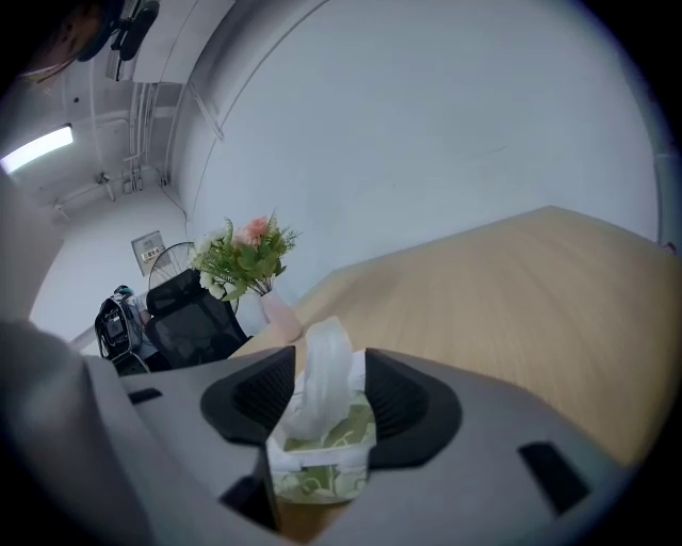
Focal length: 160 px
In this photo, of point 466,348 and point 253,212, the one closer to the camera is point 466,348.
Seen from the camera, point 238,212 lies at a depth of 111.4 cm.
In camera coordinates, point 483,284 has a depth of 21.7 cm.
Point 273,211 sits 91.6 cm from the camera.
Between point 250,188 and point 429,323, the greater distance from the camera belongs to point 250,188.
